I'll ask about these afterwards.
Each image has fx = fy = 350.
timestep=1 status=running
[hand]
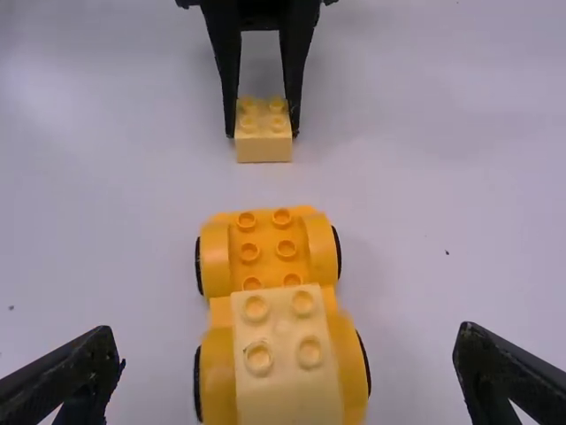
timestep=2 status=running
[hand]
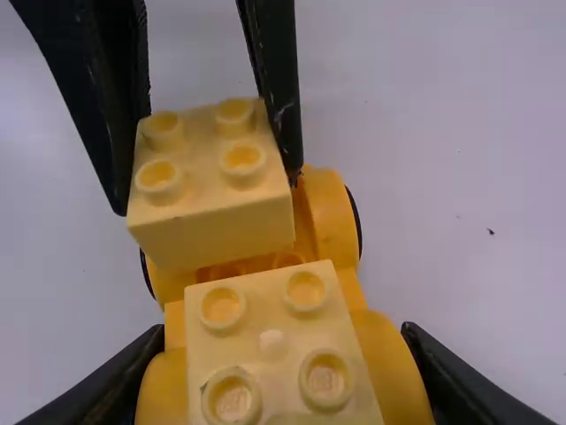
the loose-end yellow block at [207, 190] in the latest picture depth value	2.7 inches.
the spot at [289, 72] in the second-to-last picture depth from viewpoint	7.3 inches.
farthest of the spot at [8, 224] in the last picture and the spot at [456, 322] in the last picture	The spot at [8, 224] in the last picture.
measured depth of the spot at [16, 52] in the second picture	8.0 inches.
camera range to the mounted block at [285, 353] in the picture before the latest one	4.2 inches.
